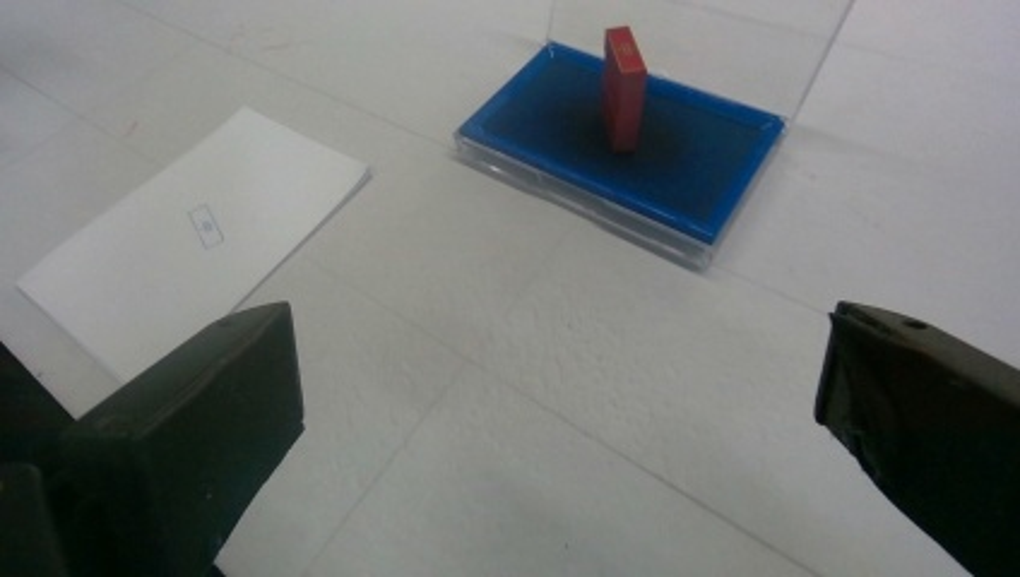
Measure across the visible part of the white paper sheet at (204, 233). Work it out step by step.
Physical size: about 14.4 cm
Edge pixels: (72, 333), (321, 146)
Size in the image = sqrt((321 - 72)^2 + (333 - 146)^2) = 311 px
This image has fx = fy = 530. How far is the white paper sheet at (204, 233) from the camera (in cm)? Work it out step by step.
Depth = focal length * physical size / size in the image = 530 * 14.4 / 311 = 24.5 cm
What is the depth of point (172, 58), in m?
0.348
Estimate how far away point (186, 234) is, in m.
0.259
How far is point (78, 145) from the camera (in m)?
0.307
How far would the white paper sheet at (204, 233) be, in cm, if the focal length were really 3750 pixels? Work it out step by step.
Depth = focal length * physical size / size in the image = 3750 * 14.4 / 311 = 173.6 cm
